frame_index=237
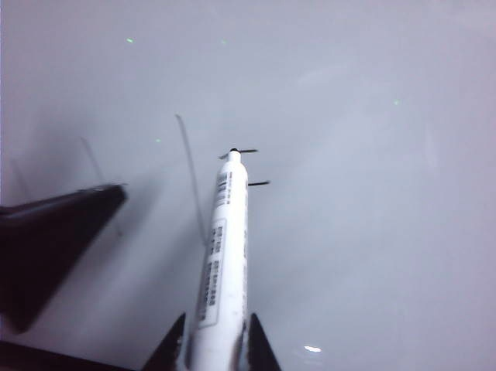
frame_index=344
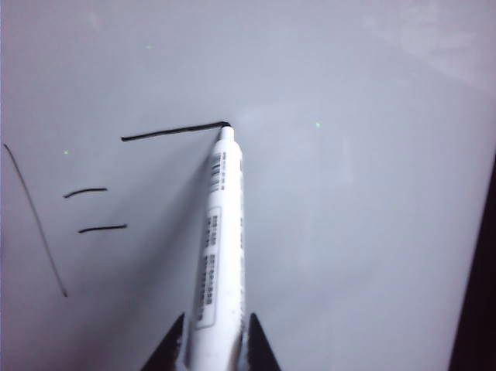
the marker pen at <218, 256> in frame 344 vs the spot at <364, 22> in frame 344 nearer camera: the marker pen at <218, 256> in frame 344
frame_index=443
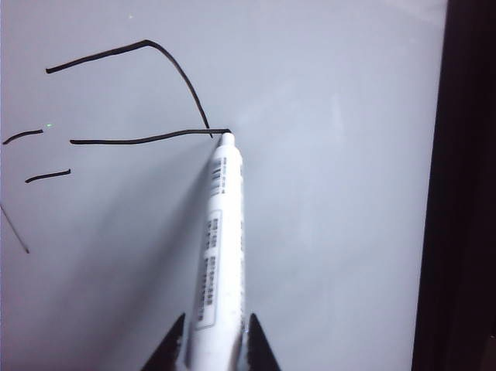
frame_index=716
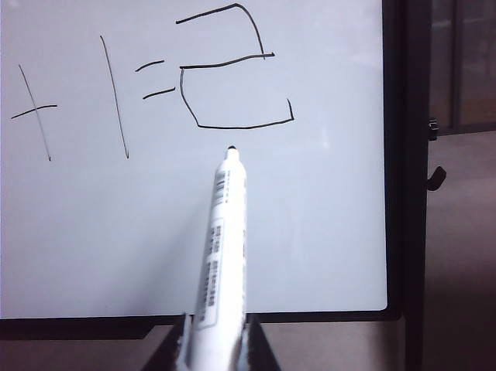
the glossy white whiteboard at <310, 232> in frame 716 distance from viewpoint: 41.1 cm
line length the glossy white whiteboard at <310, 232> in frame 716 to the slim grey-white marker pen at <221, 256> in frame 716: 30.8 cm
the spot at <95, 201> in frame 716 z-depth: 43.3 cm
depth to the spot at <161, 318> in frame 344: 26.8 cm
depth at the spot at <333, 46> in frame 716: 32.7 cm
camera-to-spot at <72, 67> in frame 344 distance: 18.3 cm
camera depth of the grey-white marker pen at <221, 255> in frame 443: 11.2 cm
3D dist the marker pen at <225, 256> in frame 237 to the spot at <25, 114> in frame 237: 30.3 cm
